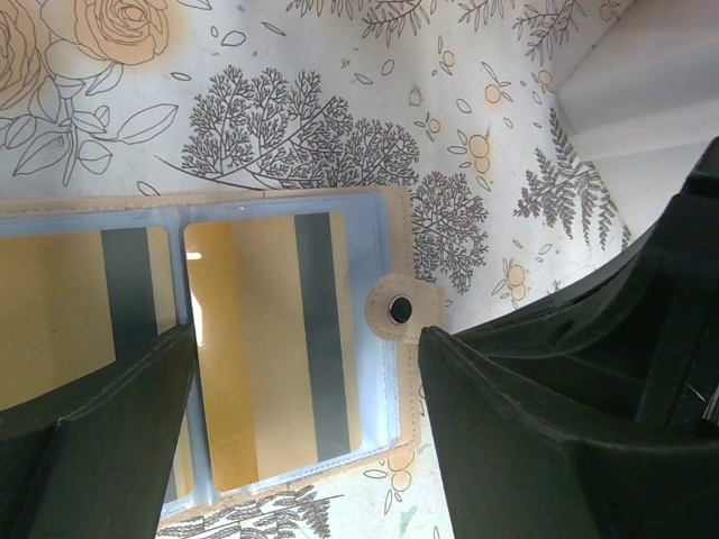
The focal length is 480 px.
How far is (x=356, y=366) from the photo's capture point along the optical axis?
0.18 meters

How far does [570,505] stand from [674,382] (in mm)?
49

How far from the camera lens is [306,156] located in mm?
169

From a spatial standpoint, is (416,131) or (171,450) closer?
(171,450)

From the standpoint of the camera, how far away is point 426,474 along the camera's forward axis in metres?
0.20

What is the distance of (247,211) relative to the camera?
0.16 meters

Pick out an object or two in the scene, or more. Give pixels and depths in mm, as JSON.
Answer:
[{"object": "yellow credit card", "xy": [253, 337], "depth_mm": 162}]

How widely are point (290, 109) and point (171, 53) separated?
42 millimetres

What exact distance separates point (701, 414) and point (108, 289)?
0.491ft

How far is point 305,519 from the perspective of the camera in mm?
175

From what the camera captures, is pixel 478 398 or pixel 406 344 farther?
pixel 406 344

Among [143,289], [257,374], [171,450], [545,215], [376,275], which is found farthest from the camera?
[545,215]

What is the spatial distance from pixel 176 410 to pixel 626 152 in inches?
8.15

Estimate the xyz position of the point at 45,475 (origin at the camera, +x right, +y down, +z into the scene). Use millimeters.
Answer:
(-44, 29, 63)

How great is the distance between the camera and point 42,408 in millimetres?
78

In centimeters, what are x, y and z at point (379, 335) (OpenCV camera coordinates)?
(0.7, 2.4, 17.9)

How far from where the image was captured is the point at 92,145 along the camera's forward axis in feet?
0.44

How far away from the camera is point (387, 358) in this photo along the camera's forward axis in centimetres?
19.0
